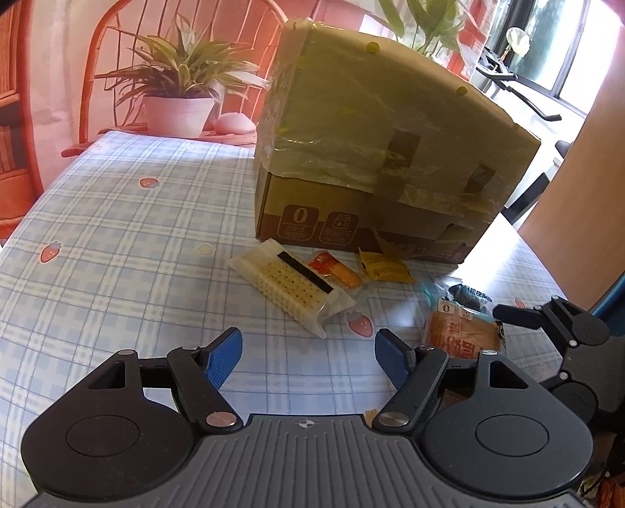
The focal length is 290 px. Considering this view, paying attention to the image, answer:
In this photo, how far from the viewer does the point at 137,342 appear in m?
0.19

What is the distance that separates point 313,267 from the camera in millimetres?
289

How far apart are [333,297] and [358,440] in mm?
203

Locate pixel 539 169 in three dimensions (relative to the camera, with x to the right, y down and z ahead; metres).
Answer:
(1.202, -0.486, 1.097)

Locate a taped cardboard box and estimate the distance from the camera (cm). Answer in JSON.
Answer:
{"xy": [383, 156], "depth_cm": 24.2}

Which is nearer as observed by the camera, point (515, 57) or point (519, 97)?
point (519, 97)

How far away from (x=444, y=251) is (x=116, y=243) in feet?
1.29

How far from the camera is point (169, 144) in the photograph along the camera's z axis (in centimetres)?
41.9

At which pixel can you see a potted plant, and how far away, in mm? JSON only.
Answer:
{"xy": [178, 98], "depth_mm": 443}

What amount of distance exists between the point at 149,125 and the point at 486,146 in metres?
0.56

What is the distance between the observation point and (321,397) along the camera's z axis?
0.21 m

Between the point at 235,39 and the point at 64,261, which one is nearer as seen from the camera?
the point at 64,261

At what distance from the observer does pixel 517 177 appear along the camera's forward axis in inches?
10.81

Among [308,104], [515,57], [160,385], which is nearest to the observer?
[160,385]

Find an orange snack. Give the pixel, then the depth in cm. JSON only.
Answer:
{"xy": [338, 272], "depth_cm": 28.8}

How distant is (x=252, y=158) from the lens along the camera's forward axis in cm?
44.5

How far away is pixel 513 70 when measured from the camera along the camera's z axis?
1347 mm

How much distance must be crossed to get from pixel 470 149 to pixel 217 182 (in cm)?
31.3

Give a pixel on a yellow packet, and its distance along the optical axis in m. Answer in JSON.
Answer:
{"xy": [385, 268], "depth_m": 0.318}

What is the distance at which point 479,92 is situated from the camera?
7.74 inches

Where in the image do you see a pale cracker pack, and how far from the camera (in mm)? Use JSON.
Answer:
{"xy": [291, 291], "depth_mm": 245}

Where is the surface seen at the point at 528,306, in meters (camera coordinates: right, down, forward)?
(0.373, 0.076, 0.383)
